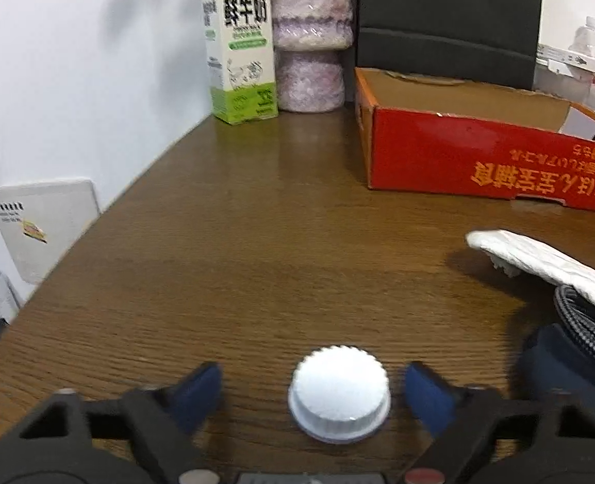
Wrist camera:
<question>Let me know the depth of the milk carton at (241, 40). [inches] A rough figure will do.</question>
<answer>The milk carton at (241, 40) sits about 17 inches away.</answer>
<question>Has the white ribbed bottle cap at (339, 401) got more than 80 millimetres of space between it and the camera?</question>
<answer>Yes.</answer>
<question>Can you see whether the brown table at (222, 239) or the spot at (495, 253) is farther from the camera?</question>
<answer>Farther: the brown table at (222, 239)</answer>
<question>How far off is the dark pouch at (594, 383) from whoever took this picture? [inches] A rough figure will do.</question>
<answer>5 inches from the camera.</answer>
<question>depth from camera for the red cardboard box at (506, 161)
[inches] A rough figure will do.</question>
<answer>It's roughly 11 inches from the lens.</answer>
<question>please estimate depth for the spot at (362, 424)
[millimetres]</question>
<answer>Depth: 132 millimetres.</answer>
